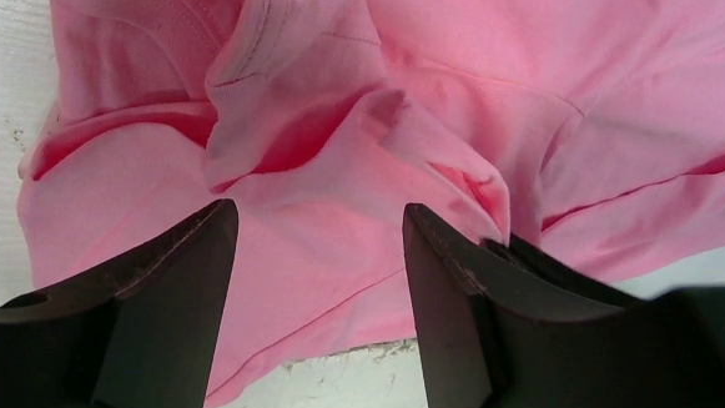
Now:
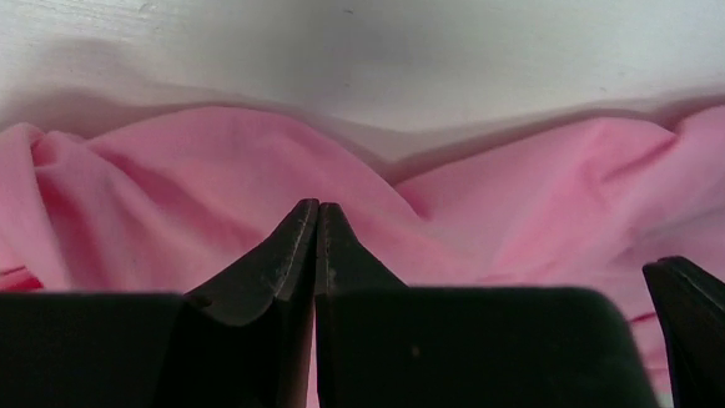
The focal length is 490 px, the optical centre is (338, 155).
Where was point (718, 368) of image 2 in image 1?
moved
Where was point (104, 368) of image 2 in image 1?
on the gripper
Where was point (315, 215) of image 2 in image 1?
on the gripper
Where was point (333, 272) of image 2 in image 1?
on the gripper
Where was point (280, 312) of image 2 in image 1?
on the gripper
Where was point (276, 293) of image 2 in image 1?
on the gripper
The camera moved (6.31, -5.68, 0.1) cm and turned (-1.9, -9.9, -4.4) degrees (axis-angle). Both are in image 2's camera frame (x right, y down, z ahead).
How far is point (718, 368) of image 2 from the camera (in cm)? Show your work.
Match in image 1: it moved, so can't triangulate
Estimated depth ≈ 15.9 cm
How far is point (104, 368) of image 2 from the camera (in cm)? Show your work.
Match in image 1: it moves with the camera, so can't triangulate
Estimated depth ≈ 3.1 cm
